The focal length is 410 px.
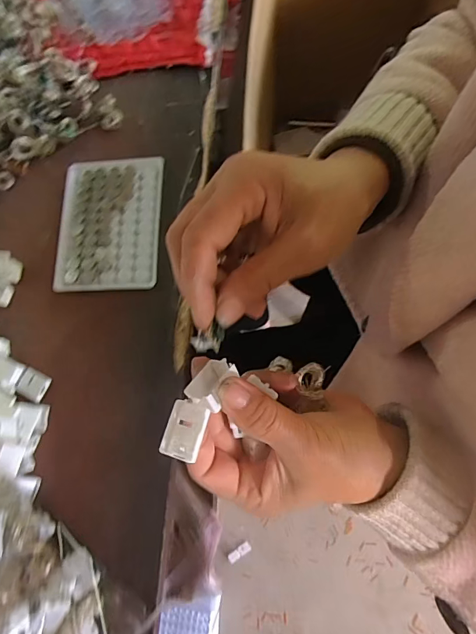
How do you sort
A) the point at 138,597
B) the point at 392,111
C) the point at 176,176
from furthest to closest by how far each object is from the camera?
1. the point at 176,176
2. the point at 138,597
3. the point at 392,111

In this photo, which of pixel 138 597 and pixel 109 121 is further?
pixel 109 121

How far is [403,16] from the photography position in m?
0.94

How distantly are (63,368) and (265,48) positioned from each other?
2.887ft

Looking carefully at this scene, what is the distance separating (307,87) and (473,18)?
0.84 m

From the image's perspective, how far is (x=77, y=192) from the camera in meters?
0.38

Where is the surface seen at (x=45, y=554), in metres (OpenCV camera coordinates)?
(-0.134, 0.164, 0.271)

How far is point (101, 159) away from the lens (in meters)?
0.40

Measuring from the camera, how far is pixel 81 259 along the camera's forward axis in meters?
0.37

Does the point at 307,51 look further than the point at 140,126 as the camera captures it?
Yes

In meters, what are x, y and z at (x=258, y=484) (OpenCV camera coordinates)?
(0.010, 0.093, 0.229)

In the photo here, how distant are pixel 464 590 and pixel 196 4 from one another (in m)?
0.55

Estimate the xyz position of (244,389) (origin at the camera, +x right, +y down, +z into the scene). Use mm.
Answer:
(2, 36, 207)

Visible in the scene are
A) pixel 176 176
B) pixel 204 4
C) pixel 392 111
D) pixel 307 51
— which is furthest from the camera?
pixel 307 51

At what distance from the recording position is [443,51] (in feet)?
0.96

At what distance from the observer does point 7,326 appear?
357mm

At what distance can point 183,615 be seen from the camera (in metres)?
0.78

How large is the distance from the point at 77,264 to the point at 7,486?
0.19 m

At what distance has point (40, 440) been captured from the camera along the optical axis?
32.6 cm

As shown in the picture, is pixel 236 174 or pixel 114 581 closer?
pixel 236 174

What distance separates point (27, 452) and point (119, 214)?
219 mm

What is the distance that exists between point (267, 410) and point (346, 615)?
2.972 ft

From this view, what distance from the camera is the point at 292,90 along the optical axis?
105.9 cm
